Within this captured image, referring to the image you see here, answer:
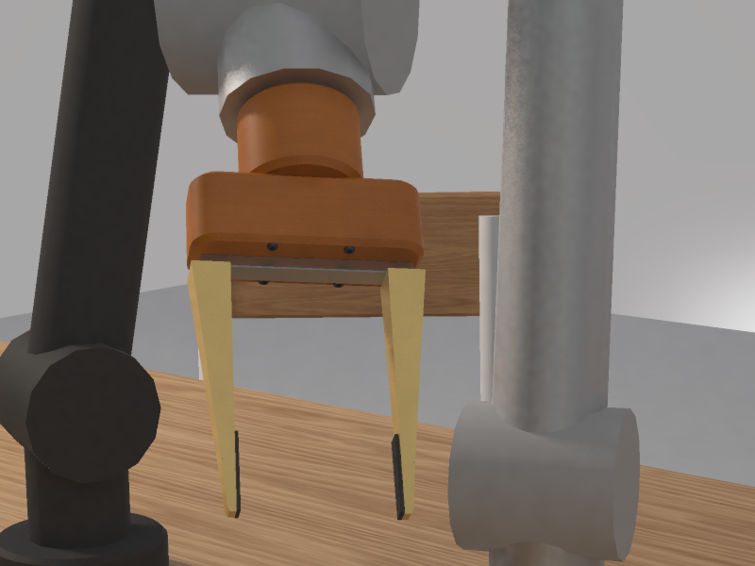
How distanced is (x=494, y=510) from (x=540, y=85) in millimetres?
262

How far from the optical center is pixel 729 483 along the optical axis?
1.656 metres

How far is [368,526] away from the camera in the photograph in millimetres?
1549

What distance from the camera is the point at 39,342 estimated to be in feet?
4.520

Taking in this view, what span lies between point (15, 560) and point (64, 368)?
149 mm

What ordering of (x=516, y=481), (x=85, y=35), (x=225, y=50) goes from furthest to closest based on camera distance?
(x=85, y=35), (x=516, y=481), (x=225, y=50)

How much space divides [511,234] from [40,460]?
41.3 cm

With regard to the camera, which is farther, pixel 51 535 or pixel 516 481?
pixel 51 535

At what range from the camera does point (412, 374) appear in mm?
814

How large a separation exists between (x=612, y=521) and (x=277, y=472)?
631mm

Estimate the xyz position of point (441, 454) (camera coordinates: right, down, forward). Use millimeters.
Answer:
(60, 160, 1774)

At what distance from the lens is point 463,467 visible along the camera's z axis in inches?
45.71

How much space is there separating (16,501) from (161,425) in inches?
11.09

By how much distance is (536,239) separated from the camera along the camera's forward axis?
116.4cm

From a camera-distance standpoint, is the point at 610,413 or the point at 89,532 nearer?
the point at 610,413

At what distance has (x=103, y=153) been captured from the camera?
1.355 meters

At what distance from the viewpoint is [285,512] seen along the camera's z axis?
1.594 meters

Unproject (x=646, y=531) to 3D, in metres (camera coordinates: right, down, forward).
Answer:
(0.216, 0.199, 1.521)

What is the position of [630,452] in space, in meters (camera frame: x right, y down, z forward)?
(0.158, 0.106, 1.187)

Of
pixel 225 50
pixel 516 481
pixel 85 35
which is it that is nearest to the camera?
pixel 225 50

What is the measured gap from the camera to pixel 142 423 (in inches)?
54.23

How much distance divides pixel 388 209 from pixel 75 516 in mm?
623

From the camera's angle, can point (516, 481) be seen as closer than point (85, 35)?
Yes
